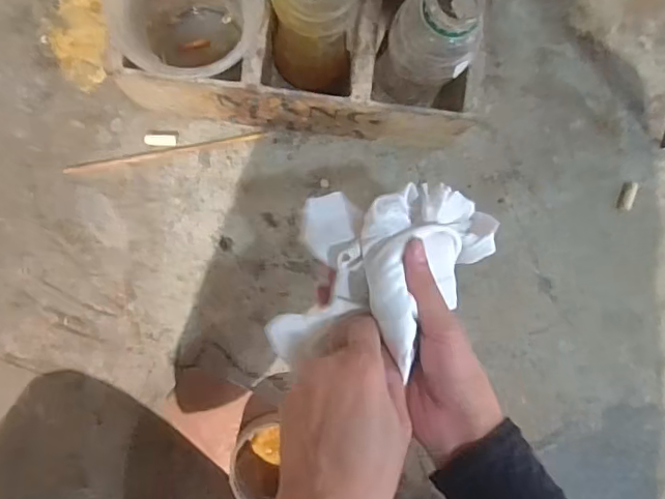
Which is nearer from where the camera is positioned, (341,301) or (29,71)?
(341,301)

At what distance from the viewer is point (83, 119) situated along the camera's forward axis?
56.7 centimetres

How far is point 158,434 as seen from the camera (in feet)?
1.79

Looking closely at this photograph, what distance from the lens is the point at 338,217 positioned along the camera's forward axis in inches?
16.27

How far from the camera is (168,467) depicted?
544 mm

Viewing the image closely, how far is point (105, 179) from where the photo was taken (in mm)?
564

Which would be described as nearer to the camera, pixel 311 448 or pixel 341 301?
pixel 311 448

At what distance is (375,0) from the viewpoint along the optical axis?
0.47 metres

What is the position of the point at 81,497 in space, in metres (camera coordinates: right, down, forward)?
(-0.236, 0.233, 0.544)

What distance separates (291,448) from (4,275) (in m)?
0.38

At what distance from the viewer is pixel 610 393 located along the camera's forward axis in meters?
0.58

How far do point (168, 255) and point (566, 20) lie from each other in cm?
47.5

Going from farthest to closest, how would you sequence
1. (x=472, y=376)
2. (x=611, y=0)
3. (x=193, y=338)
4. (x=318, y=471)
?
(x=611, y=0) → (x=193, y=338) → (x=472, y=376) → (x=318, y=471)

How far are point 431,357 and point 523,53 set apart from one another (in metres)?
0.38

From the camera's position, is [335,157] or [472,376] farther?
[335,157]

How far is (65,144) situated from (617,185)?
556 millimetres

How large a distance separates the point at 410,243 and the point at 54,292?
0.36 metres

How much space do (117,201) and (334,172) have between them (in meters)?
0.21

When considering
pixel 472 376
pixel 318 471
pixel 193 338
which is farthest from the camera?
pixel 193 338

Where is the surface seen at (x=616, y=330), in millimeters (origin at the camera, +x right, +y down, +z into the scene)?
(288, 82, 587)

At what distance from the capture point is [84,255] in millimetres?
548

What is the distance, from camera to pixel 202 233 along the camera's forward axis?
0.56 meters

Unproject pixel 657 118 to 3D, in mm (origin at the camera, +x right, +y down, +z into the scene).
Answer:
(338, -136, 603)
